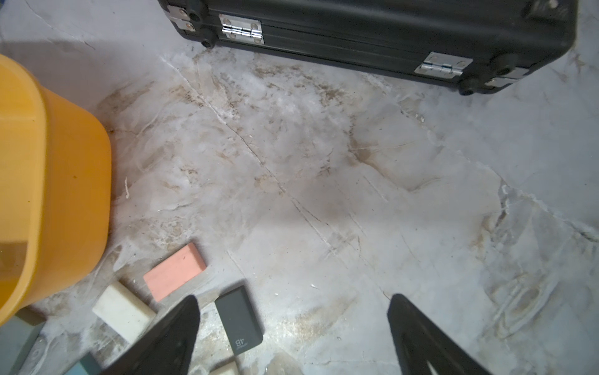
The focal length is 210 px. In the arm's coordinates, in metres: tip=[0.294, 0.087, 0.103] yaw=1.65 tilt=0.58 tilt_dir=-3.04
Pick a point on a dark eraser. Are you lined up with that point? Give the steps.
Dark eraser: pixel (239, 320)
Spot straight below the gripper: (298, 260)
Offset right in the image ~ -0.048 m
Offset up in the image ~ -0.042 m
Image right, in the arm's axes = (cos(yaw), sin(yaw)) = (cos(1.65), sin(1.65)) = (-0.079, 0.997)
Image up, in the arm's axes = (-sin(yaw), cos(yaw)) = (-0.997, -0.079)
Move = offset right * image right + offset up * image up = -0.048 * (-0.079, 0.997) + (-0.042) * (-0.997, -0.079) = (0.046, -0.045) m
New position = tip + move = (0.294, 0.087) + (0.046, -0.045) = (0.340, 0.042) m
Length of the move = sqrt(0.046**2 + (-0.045)**2) = 0.064 m
Lined up (within 0.02 m)? 0.064 >= 0.02, so no
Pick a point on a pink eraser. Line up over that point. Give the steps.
Pink eraser: pixel (175, 270)
Spot straight below the gripper: (298, 260)
Offset right in the image ~ -0.102 m
Offset up in the image ~ -0.005 m
Image right, in the arm's axes = (cos(yaw), sin(yaw)) = (cos(1.65), sin(1.65)) = (-0.079, 0.997)
Image up, in the arm's axes = (-sin(yaw), cos(yaw)) = (-0.997, -0.079)
Move = offset right * image right + offset up * image up = -0.102 * (-0.079, 0.997) + (-0.005) * (-0.997, -0.079) = (0.013, -0.101) m
New position = tip + move = (0.294, 0.087) + (0.013, -0.101) = (0.307, -0.014) m
Length of the move = sqrt(0.013**2 + (-0.101)**2) = 0.102 m
Lined up before the move (within 0.02 m)? 0.102 >= 0.02, so no
